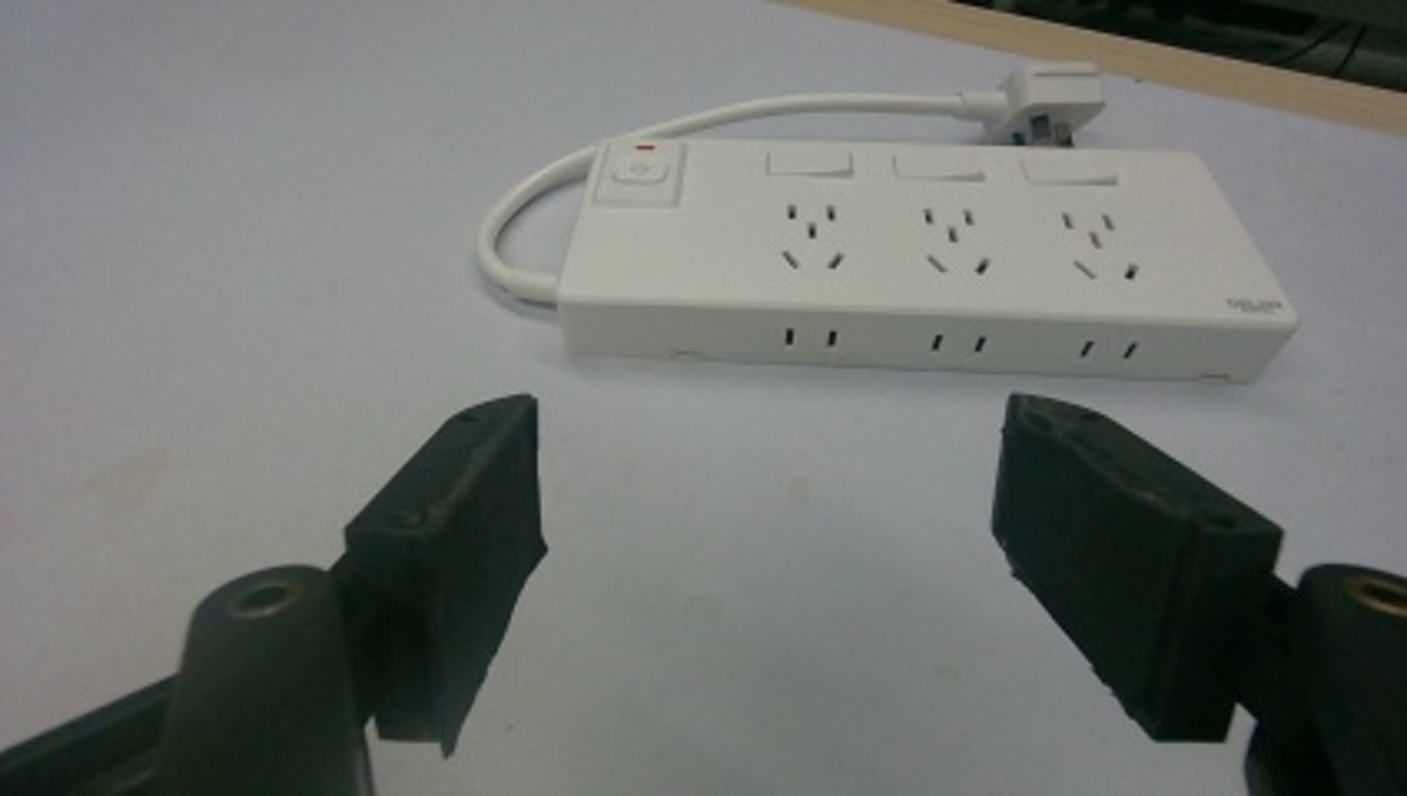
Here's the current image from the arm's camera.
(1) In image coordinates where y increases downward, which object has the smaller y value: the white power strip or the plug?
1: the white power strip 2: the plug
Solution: 2
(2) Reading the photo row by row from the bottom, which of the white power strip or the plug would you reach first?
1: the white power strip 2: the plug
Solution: 1
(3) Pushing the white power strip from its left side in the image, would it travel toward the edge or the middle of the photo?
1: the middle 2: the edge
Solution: 2
